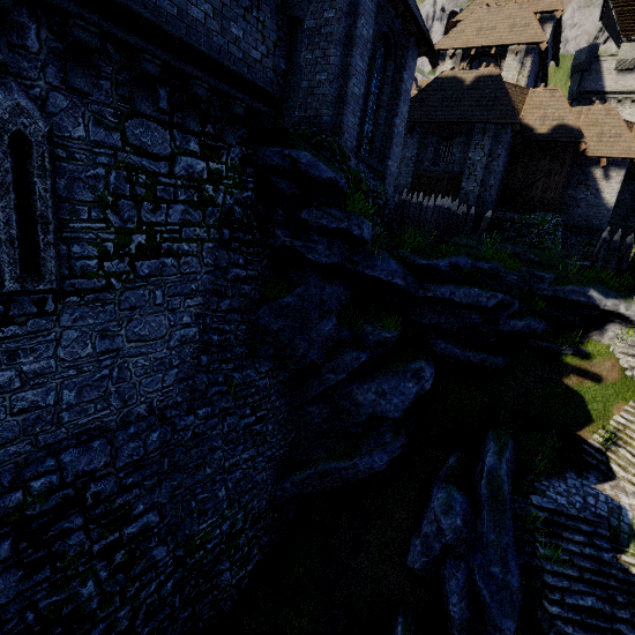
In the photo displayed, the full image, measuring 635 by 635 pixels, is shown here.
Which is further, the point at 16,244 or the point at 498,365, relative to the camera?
the point at 498,365

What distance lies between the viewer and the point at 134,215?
6985mm

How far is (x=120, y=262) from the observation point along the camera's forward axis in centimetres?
697

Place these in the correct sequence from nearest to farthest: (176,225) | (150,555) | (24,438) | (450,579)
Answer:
(24,438) → (176,225) → (150,555) → (450,579)

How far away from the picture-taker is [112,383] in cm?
739

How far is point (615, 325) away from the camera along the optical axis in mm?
15234

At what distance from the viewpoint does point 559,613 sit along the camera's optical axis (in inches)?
345

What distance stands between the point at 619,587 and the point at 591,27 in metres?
91.5

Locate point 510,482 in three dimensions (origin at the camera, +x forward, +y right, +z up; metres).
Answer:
(11.60, 6.35, -5.40)

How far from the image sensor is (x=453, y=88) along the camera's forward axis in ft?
67.5

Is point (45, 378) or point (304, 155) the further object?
point (304, 155)

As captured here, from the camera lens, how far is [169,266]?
309 inches

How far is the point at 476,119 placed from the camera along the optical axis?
1908cm

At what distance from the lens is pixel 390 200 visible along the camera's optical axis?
51.3ft

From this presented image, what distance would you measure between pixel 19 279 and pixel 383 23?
12.7 m

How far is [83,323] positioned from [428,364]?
1018 centimetres

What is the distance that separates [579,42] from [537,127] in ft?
225

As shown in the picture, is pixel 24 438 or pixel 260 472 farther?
pixel 260 472

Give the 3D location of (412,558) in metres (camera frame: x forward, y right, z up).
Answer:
(10.33, 2.79, -7.02)

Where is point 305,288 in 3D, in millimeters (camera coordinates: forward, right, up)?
(10723, -324, 829)

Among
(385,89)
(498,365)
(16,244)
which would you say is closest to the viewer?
(16,244)

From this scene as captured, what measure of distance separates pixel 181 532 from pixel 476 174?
20.4m

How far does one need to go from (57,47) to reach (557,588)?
50.3 ft
